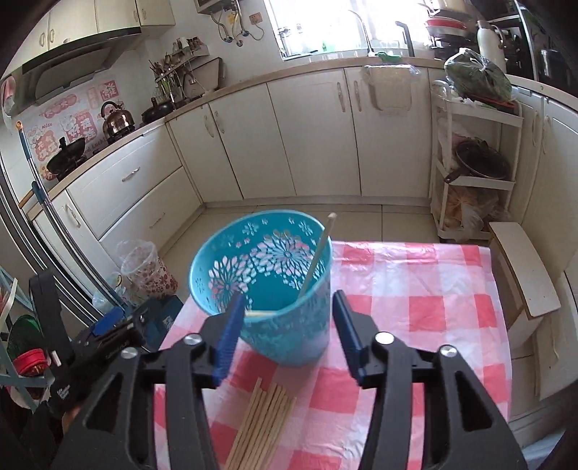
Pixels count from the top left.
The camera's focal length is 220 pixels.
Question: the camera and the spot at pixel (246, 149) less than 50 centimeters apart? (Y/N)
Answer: N

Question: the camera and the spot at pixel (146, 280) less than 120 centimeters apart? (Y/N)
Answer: Y

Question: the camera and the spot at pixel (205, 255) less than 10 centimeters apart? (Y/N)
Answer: N

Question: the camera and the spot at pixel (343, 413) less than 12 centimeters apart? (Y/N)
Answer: N

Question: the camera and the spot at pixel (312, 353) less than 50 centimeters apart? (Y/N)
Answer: Y

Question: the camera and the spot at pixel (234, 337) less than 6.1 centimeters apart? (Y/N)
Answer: N

